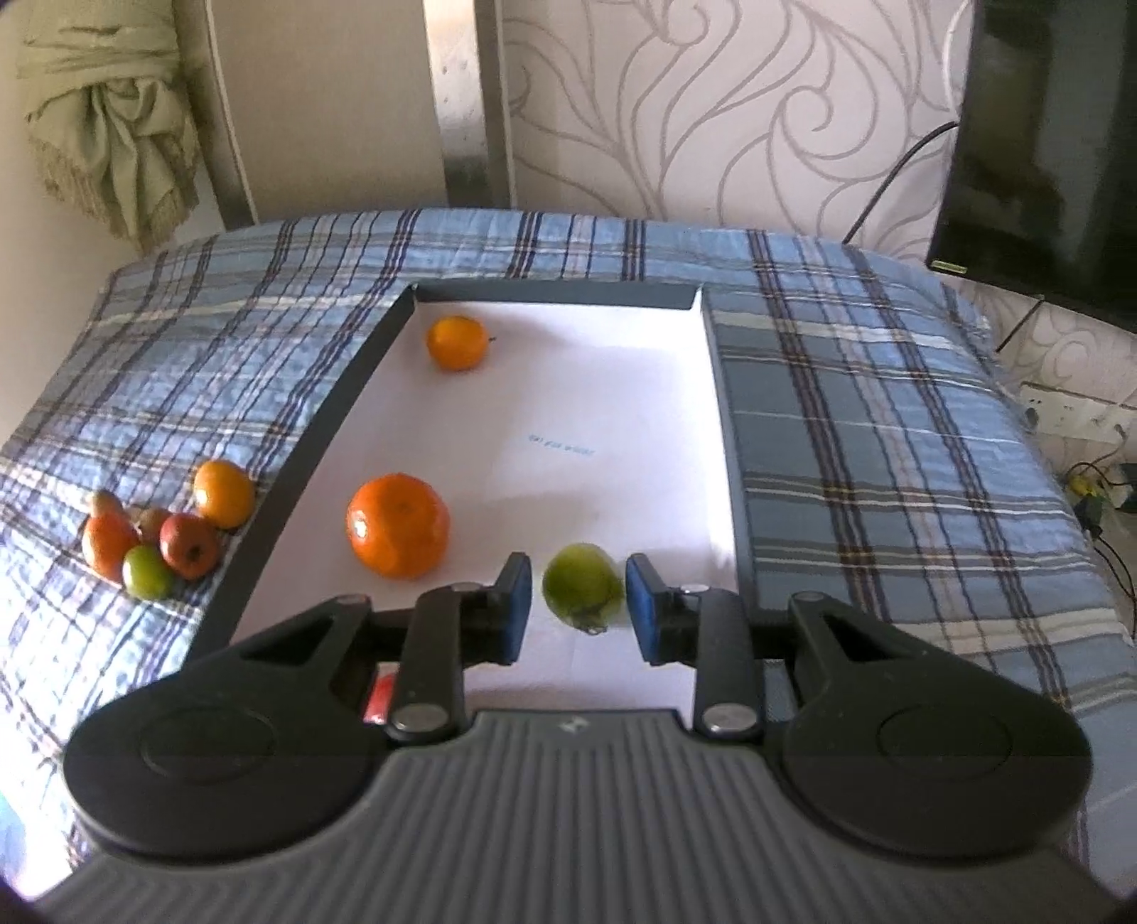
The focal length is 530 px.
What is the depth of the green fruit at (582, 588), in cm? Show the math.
Real span ≈ 2.2 cm
Opposite edges: (560, 620), (607, 555)
Span in the image = √((607 - 560)² + (620 - 555)²) = 80 px
Distance from the camera = focal length × real span / span in the image = 530 × 2.2 / 80 = 14.6 cm
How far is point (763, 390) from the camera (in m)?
0.281
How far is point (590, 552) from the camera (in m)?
0.139
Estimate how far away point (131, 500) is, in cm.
23.5
